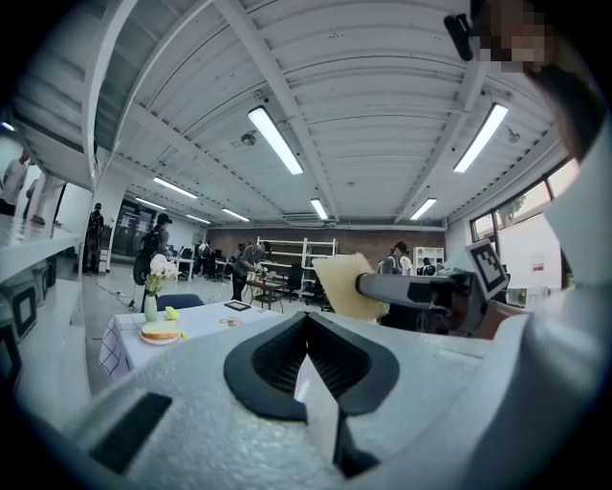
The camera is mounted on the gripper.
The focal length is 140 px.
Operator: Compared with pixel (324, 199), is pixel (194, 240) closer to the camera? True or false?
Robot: False.
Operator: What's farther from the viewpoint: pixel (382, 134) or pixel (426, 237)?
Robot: pixel (426, 237)
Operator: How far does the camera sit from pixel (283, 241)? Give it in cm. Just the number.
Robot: 507
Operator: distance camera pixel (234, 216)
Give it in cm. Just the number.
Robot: 484
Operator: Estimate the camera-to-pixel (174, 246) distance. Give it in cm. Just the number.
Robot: 388
